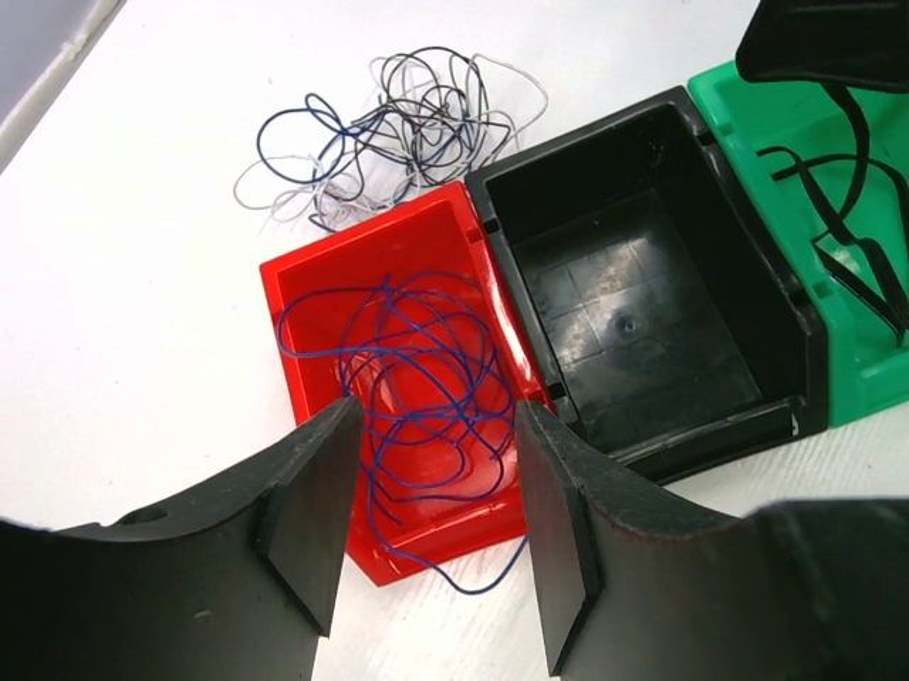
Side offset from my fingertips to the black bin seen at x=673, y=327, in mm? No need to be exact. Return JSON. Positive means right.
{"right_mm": 131}
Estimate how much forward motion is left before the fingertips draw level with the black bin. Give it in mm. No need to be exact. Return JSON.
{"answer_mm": 129}
